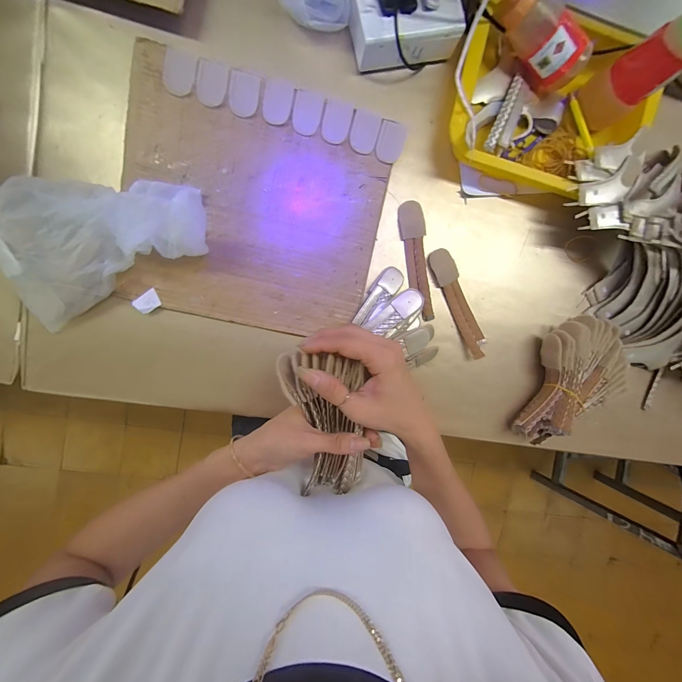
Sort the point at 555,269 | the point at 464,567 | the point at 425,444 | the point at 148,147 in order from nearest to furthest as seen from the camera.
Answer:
the point at 464,567
the point at 425,444
the point at 148,147
the point at 555,269

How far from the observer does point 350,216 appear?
366mm

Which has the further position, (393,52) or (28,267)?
(393,52)

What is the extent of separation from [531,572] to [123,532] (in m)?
1.679

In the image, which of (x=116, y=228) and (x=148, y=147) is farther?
(x=148, y=147)

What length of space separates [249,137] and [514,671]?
51.2 cm

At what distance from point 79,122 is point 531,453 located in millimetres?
1657

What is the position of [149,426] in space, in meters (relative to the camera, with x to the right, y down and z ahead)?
(-0.696, 0.309, 1.046)

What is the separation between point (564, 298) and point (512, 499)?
1.238 metres

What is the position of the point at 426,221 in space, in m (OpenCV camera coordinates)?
(0.113, -0.158, 0.382)

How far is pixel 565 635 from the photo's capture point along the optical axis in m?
0.217

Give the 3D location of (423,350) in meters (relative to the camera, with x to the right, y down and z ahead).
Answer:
(0.108, 0.012, 0.377)

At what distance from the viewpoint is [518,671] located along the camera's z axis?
0.543ft

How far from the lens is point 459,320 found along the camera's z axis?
39.9cm

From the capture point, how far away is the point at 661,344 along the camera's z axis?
401 mm

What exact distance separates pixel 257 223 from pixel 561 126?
0.427m

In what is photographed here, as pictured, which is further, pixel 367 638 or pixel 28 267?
pixel 28 267

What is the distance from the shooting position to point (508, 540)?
127.5 centimetres

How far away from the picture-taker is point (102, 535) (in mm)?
280

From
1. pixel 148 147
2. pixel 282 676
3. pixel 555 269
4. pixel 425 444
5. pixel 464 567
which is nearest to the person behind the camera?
pixel 282 676

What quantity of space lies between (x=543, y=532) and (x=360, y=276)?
1.574 meters

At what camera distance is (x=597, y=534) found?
1.309m

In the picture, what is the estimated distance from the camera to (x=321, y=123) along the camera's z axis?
0.348m
